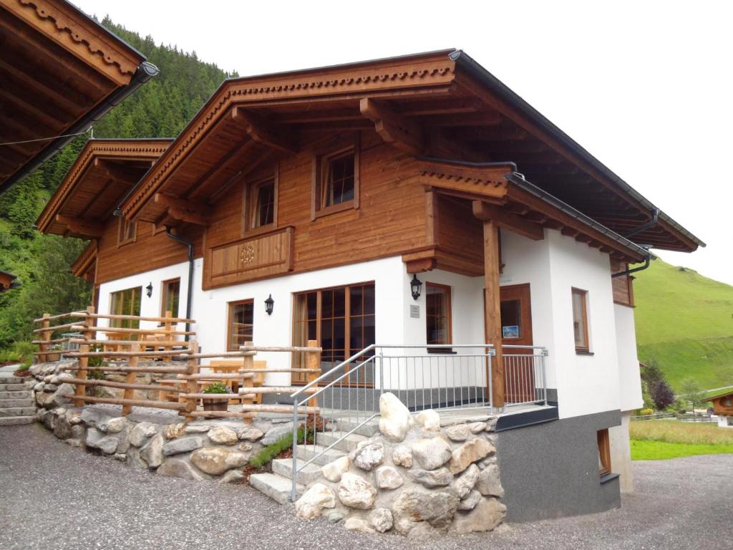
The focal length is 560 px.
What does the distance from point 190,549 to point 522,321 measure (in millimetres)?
6205

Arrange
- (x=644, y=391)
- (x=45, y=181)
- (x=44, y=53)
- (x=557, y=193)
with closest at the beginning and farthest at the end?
(x=44, y=53) < (x=557, y=193) < (x=45, y=181) < (x=644, y=391)

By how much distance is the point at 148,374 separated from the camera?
12586 millimetres

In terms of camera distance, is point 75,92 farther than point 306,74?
No

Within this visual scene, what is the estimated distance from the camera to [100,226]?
18.2 m

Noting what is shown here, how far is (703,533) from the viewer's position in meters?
8.06

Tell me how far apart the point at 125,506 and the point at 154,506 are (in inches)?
12.2

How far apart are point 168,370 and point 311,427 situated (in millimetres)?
2531

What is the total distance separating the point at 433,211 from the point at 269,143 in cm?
385

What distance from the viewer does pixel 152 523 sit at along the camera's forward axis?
566cm

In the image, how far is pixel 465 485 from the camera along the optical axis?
6441mm

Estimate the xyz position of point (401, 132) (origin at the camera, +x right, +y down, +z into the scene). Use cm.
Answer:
(54, -220, 865)

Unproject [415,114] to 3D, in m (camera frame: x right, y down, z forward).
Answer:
(0.74, -2.44, 8.54)

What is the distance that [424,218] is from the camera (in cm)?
854

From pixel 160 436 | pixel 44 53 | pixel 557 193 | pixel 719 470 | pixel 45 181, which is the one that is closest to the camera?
pixel 44 53

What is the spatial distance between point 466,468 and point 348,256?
4.26 meters

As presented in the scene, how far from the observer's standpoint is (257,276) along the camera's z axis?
1126 centimetres

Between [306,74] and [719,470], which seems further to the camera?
[719,470]

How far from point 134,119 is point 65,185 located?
31.3m

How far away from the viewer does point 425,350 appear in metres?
8.98

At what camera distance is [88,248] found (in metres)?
19.5

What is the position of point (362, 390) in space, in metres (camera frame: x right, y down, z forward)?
(-0.06, 1.86, 9.05)

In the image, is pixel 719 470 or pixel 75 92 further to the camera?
pixel 719 470
